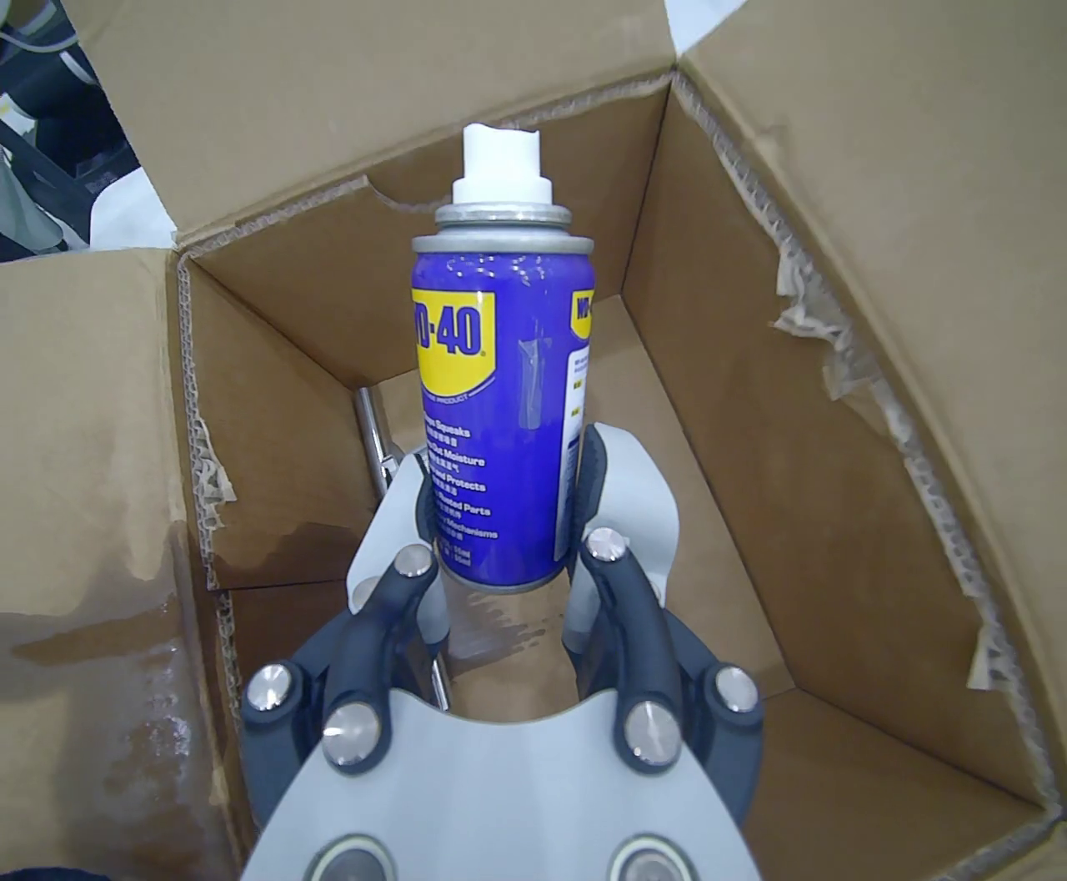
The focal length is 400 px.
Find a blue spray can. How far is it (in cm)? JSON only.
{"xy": [502, 285], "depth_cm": 7.9}
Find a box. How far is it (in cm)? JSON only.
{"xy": [828, 313], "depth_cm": 12.8}
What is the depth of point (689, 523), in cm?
26.1
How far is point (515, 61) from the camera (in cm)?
14.8
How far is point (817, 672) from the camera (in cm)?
20.6
